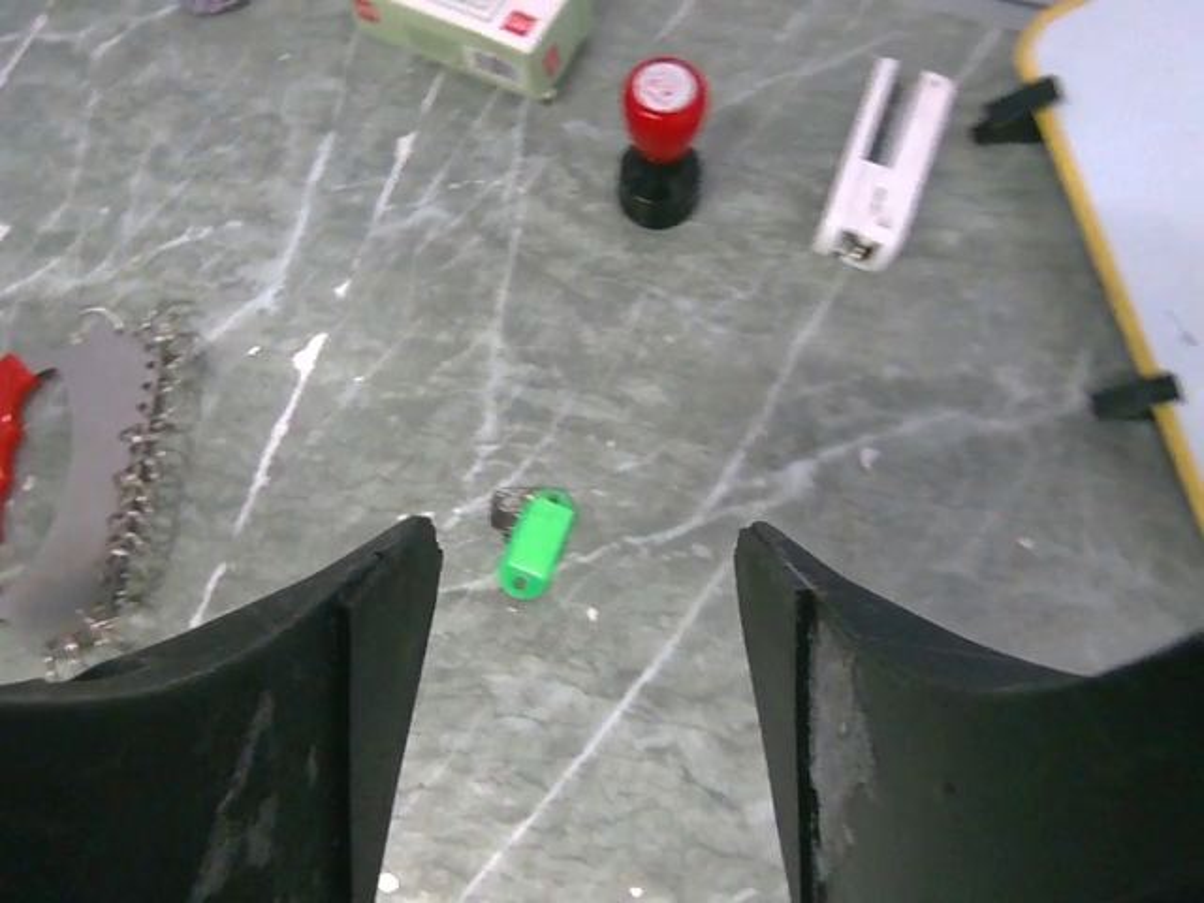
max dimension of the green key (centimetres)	4.9
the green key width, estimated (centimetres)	2.3
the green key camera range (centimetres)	32.0
